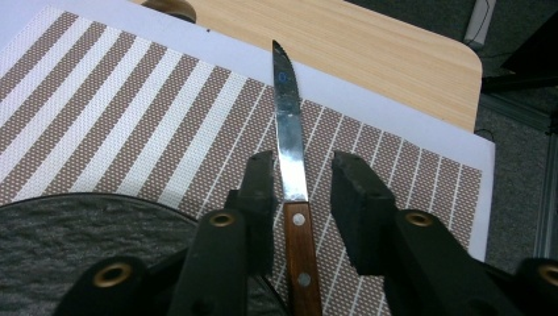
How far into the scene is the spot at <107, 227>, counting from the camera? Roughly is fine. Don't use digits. one hundred twenty-six millimetres
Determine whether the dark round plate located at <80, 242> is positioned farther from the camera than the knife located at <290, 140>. nope
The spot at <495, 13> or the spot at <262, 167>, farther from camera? the spot at <495, 13>
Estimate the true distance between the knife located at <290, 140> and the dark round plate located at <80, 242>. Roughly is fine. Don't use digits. one hundred thirteen millimetres
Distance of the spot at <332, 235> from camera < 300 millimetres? yep
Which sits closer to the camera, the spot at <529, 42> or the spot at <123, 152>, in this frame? the spot at <123, 152>
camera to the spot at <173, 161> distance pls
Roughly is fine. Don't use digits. one hundred sixty millimetres
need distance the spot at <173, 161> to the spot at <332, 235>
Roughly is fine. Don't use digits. ninety-six millimetres
